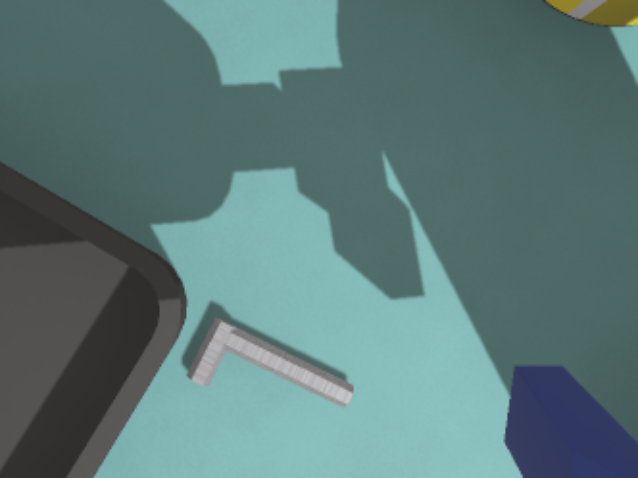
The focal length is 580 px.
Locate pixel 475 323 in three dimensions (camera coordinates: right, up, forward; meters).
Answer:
(0.041, -0.022, 0.155)

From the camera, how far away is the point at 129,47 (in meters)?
0.144

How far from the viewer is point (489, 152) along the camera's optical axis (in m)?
0.158

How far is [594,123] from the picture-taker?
16.3 cm

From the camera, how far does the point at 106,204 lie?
14.1cm

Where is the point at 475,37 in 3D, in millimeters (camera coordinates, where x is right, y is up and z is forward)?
(43, 56, 159)

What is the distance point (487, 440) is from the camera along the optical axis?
0.503 feet

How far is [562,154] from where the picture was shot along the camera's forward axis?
161 mm

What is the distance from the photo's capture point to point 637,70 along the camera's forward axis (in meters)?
0.166

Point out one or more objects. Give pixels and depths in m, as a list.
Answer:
- hex key (266, 359): 0.140 m

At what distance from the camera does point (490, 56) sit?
16.0 cm
